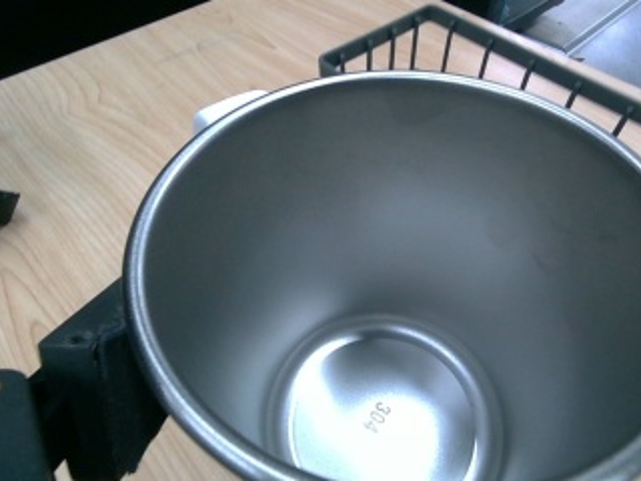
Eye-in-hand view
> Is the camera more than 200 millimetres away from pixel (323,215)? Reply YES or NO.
NO
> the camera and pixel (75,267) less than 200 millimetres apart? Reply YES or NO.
NO
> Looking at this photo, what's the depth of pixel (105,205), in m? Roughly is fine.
I'd estimate 0.31 metres.
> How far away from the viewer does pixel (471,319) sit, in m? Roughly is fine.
0.12 metres or so.
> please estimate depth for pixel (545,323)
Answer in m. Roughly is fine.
It's about 0.09 metres away.
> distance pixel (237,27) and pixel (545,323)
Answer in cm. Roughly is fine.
Straight line: 45 centimetres.
